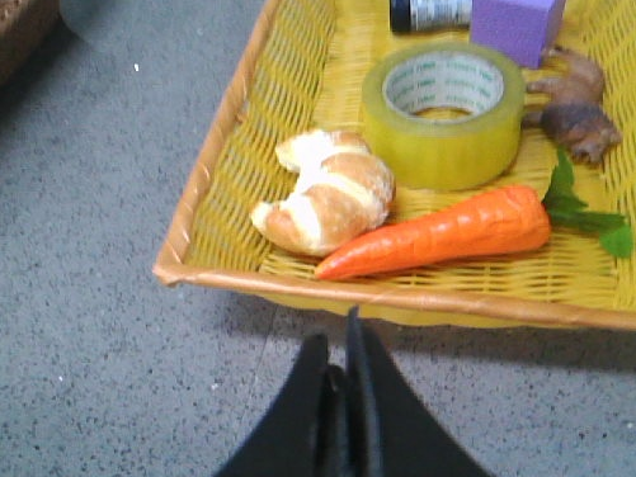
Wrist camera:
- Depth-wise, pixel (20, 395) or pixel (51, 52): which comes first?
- pixel (20, 395)
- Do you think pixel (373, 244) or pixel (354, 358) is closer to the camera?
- pixel (354, 358)
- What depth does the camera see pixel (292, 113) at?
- 0.470 m
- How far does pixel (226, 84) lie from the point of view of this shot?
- 0.534 m
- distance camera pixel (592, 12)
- 0.522 m
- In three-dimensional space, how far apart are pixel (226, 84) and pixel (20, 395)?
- 0.294 m
